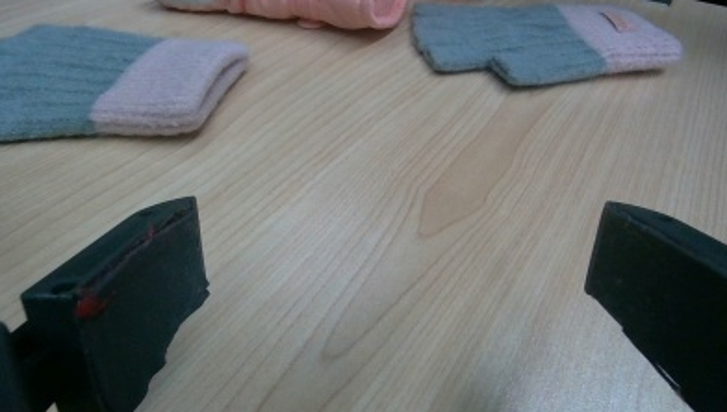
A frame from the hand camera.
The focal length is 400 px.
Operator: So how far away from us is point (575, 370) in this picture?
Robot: The depth is 12cm.
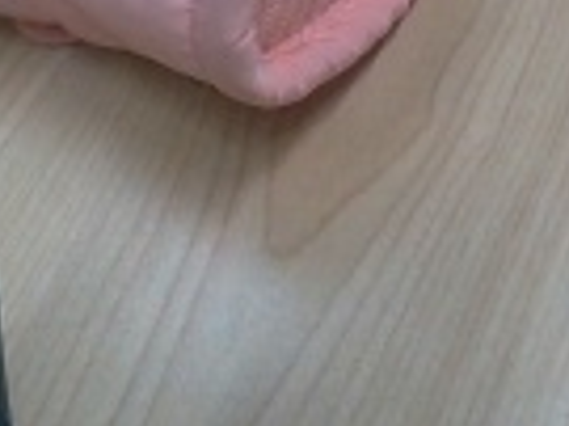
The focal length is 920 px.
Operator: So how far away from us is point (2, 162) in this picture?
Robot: The depth is 15cm.
